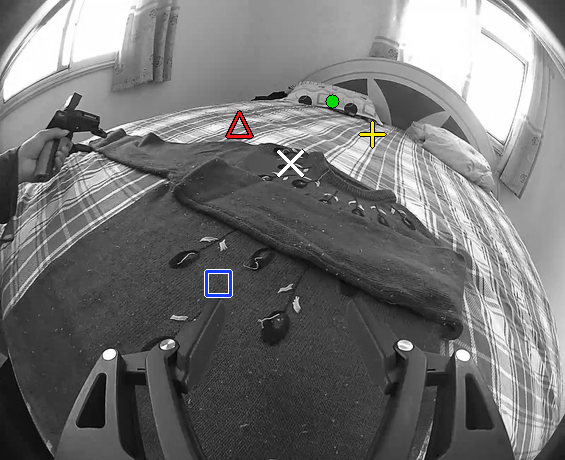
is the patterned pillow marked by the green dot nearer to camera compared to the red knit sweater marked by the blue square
no
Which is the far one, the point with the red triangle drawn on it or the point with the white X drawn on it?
the point with the red triangle drawn on it
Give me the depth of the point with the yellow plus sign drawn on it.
roughly 31.3 inches
